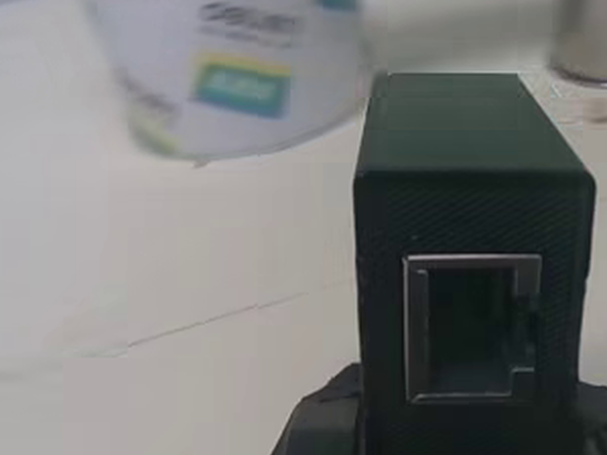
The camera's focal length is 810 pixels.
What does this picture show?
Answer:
It shows a dark, boxy object with a metal-framed opening in front of a pale surface, with a blurry white labelled item nearby.
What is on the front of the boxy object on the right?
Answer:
A silvery rectangular frame
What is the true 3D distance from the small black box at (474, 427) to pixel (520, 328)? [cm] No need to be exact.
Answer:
1 centimeter
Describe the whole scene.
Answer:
A dark, box-shaped object with a silvery rectangular frame on its front stands on the right, above some black parts at the bottom edge. A blurry white rounded item with a green, blue and yellow label is at the upper left. The background is a pale surface with a thin, uneven line across it.
